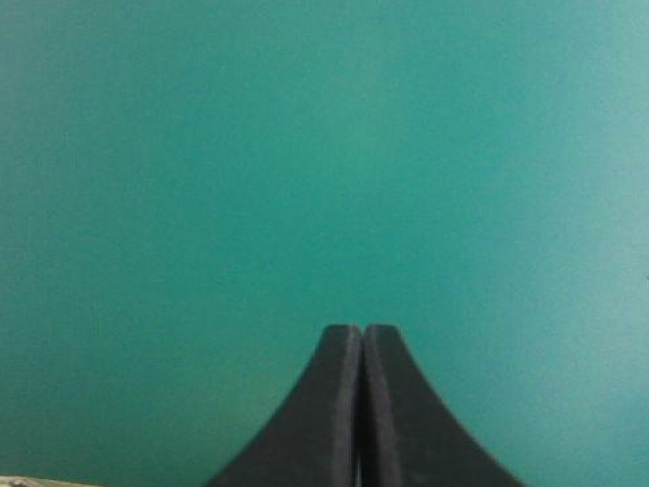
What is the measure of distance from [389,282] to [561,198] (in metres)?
0.098

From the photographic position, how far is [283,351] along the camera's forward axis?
0.366 metres

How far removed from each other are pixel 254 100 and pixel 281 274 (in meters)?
0.124

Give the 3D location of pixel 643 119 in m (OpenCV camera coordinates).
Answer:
(0.150, -0.058, 0.301)

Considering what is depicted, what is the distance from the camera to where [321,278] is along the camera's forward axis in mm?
370

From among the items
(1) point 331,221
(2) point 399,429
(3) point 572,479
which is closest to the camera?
(2) point 399,429

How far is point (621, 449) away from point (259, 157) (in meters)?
0.256

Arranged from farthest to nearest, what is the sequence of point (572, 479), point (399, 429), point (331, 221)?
point (331, 221), point (572, 479), point (399, 429)

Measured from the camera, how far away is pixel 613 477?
27.4cm

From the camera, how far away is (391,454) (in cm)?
8.1

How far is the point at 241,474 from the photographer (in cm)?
7.5

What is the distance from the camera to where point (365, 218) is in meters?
0.366

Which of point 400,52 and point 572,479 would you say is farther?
point 400,52

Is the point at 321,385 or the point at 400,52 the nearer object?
the point at 321,385

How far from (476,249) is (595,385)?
0.083 metres

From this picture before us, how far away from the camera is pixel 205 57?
0.461 metres

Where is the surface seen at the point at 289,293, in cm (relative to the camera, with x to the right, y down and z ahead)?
(-2.0, 2.8, 37.6)

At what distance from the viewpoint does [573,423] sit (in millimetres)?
286

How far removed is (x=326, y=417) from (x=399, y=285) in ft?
0.854

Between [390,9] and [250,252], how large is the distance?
0.561 ft

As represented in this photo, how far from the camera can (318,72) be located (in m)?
0.411

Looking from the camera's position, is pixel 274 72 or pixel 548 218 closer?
pixel 548 218

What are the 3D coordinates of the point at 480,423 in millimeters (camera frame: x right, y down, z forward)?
(72, 83, 307)
